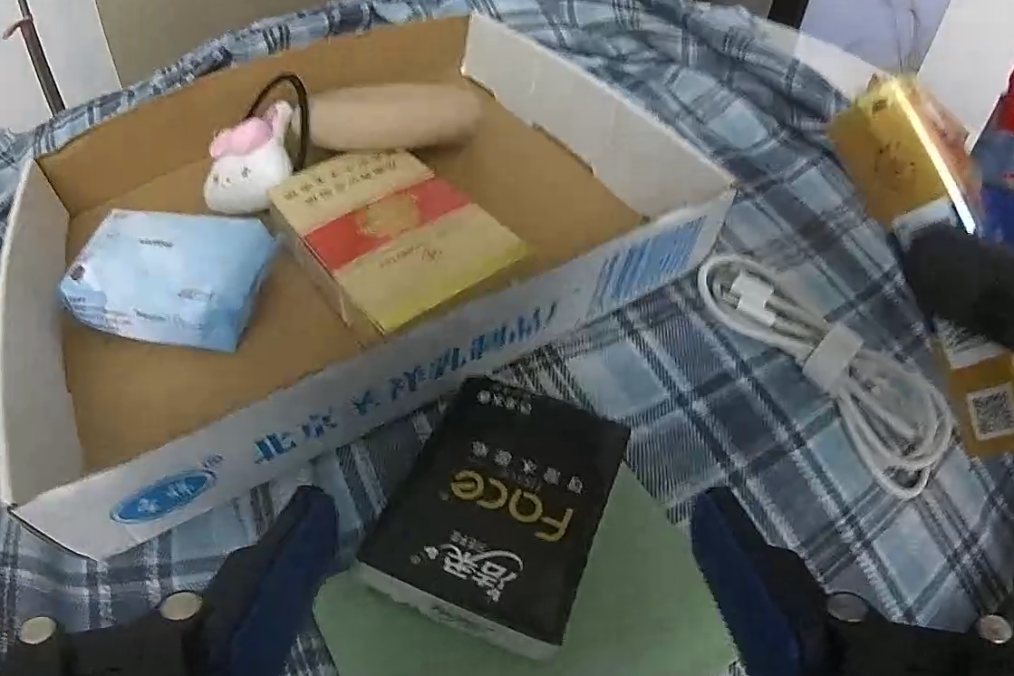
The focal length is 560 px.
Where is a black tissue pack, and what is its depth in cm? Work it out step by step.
Pixel: (502, 511)
Endpoints: (409, 472), (592, 549)
Size in pixels = √((592 - 409)² + (549 - 472)²) = 199 px
Physical size ≈ 4.6 cm
Depth = focal length · physical size / size in pixels = 560 · 4.6 / 199 = 12.9 cm
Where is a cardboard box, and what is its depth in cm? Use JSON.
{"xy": [370, 393], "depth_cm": 13.6}
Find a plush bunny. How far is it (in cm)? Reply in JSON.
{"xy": [246, 168], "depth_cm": 18.8}
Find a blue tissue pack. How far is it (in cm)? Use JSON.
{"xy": [166, 275], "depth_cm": 15.2}
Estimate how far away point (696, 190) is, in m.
0.193
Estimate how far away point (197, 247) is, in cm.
15.8
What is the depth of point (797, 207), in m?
0.239
